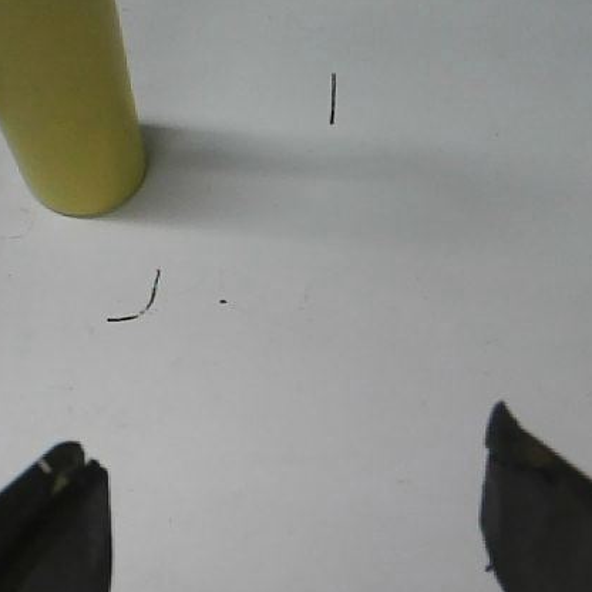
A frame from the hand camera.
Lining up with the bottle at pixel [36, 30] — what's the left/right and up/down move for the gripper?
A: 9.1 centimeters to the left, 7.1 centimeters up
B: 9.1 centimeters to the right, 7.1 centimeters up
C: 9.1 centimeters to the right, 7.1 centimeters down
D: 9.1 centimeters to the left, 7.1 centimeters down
A
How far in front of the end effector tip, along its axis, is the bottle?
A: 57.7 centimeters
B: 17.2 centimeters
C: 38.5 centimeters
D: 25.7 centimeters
B
